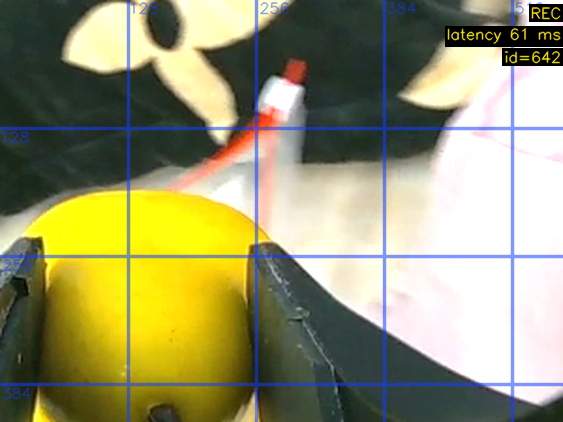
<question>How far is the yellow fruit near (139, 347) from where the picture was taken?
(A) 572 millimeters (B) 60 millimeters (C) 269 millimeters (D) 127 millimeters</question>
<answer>D</answer>
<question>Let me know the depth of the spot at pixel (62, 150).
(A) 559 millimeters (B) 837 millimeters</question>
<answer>A</answer>
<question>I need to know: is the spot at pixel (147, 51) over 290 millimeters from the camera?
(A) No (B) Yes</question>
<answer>B</answer>
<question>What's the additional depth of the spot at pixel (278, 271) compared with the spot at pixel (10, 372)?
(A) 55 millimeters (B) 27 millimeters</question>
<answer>B</answer>
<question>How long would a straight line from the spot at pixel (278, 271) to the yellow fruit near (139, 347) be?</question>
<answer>27 millimeters</answer>
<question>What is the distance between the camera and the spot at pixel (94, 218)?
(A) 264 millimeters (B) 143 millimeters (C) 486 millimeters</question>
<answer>B</answer>
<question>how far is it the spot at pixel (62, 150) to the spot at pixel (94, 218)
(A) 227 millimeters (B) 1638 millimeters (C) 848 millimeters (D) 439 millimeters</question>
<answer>D</answer>
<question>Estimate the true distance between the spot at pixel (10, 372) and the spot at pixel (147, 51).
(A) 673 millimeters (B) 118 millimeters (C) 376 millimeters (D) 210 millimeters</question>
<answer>C</answer>
